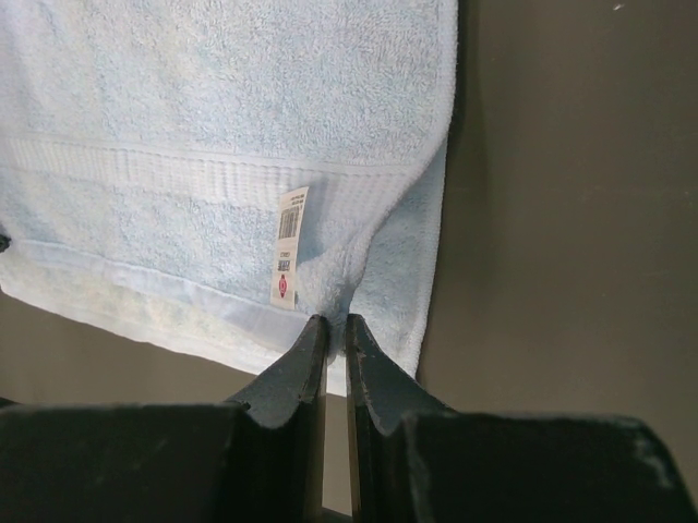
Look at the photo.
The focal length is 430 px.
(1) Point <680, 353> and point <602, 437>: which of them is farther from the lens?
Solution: Point <680, 353>
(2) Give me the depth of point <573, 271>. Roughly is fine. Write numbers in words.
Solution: One hundred fifty-four millimetres
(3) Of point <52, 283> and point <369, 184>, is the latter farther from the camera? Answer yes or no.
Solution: No
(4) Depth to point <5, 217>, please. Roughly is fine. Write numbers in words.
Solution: Two hundred ninety-two millimetres
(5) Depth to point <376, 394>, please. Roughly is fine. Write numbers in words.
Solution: Eighty-one millimetres
